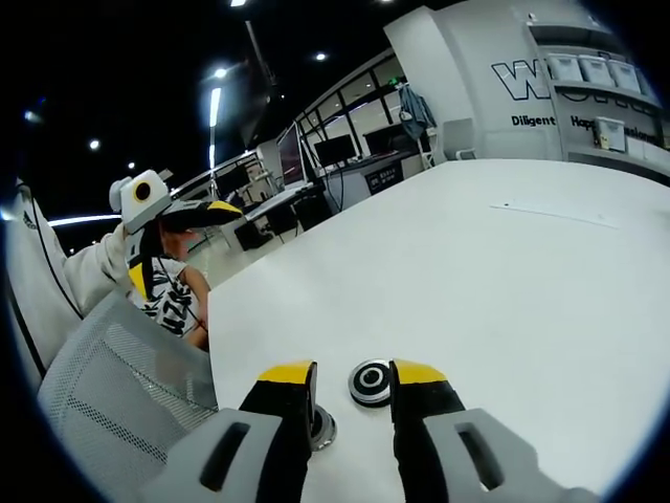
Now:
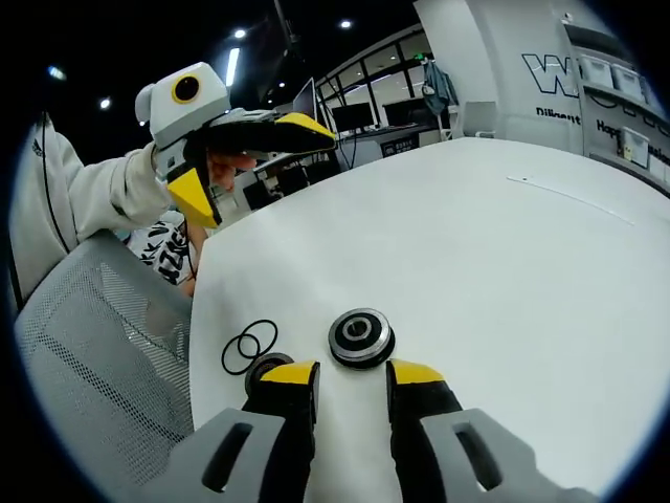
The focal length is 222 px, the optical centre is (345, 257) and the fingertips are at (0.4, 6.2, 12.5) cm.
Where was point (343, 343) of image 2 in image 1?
[361, 389]
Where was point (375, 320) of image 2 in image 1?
[385, 368]
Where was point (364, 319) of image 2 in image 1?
[376, 368]
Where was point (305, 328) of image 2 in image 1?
[324, 377]
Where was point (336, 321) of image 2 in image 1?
[353, 371]
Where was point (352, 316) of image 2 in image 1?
[366, 367]
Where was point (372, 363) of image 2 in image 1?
[385, 403]
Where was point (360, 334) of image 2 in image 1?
[374, 382]
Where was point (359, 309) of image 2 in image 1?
[371, 360]
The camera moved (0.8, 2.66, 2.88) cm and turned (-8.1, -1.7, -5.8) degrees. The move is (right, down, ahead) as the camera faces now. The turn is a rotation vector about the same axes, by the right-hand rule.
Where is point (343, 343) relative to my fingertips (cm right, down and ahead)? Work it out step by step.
Match in image 1: (361, 389)
Lens distortion: significant, but it mostly cancels in the depth
Without the rotation = (361, 389) rotated by (8.1, 1.7, 5.8) degrees = (355, 351)
Disparity in x = 355 − 343 = 12 px
Pixels from centre = 355 − 345 = 10 px
Depth = (focal length × move right − pixels from centre × move ahead) / disparity = (222 × 0.8 − 10 × 2.88) / 12 = (177.6 − 28.8) / 12 = 148.8 / 12 = 12.4 cm
Right of the camera ≈ -0.1 cm
Down from the camera ≈ 5.0 cm
From the fingertips = (right, down, depth) − fingertips = (-0.1, 5.0, 12.4) − (0.4, 6.2, 12.5) = (-0.5, -1.2, -0.1) cm
Would closing now pinch that exact spot? maybe
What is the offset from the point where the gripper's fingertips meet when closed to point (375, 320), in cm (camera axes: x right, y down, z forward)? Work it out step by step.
Match in image 1: (385, 368)
Lens distortion: too large to triangulate
Depth ≈ 14.2 cm
Right of the camera = (x − centre x) × depth / focal length = (375 − 345) × 14.2 / 222 = 1.9 cm
Down from the camera = (y − centre y) × depth / focal length = (320 − 257) × 14.2 / 222 = 4.0 cm
From the fingertips = (right, down, depth) − fingertips = (1.9, 4.0, 14.2) − (0.4, 6.2, 12.5) = (1.5, -2.2, 1.7) cm
Would closing now pinch that exact spot? no
